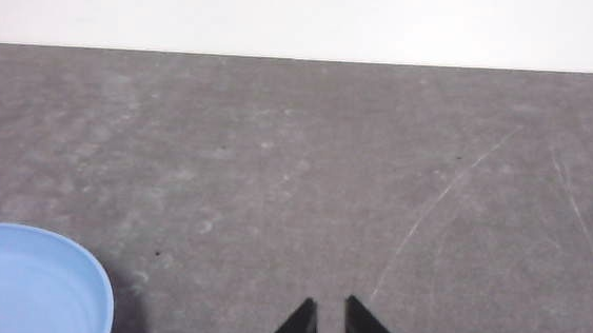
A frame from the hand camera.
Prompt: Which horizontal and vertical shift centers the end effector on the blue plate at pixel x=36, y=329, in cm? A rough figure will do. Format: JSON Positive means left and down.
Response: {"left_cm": 16, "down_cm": 9}

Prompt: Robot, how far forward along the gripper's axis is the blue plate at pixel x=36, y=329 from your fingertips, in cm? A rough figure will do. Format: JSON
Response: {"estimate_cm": 12}

